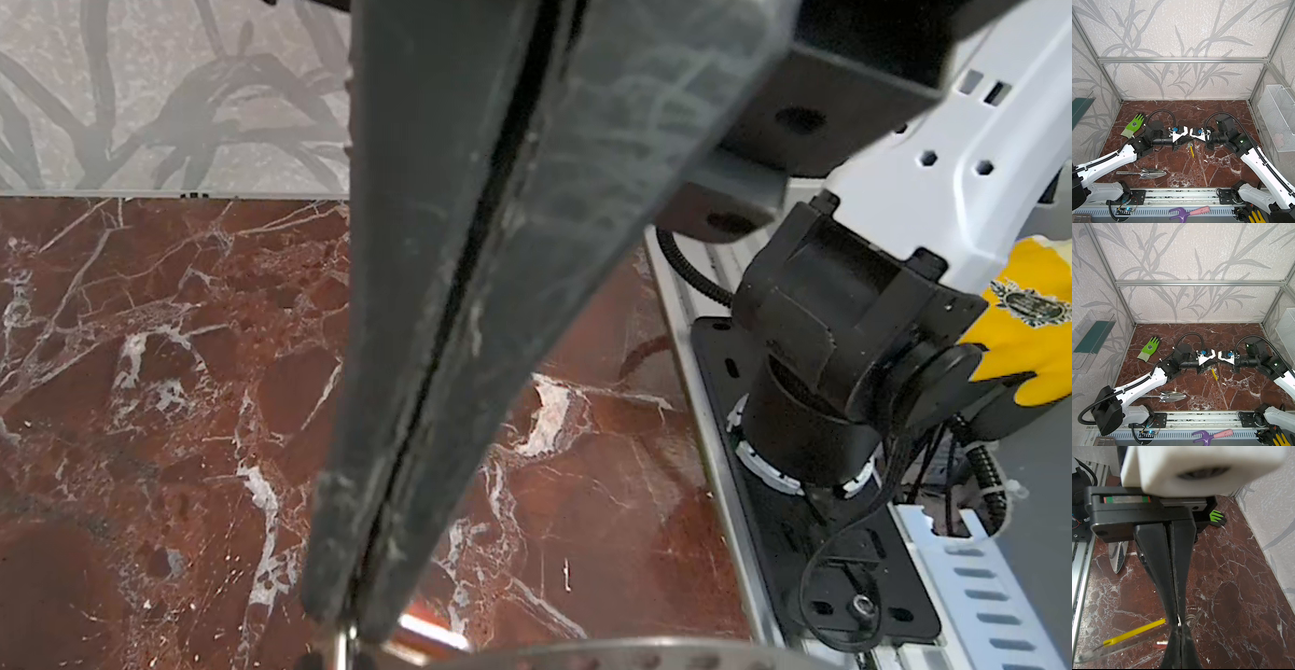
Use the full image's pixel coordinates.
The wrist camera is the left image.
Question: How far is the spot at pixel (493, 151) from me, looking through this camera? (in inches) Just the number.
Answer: 3.1

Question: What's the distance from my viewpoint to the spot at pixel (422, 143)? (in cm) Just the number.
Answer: 7.5

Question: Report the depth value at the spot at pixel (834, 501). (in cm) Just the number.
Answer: 44.3

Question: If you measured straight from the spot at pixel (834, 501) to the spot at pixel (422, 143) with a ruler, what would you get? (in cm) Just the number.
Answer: 41.3

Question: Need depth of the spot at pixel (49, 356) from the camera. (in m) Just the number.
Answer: 0.454

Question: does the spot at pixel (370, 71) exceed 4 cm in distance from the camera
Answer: yes

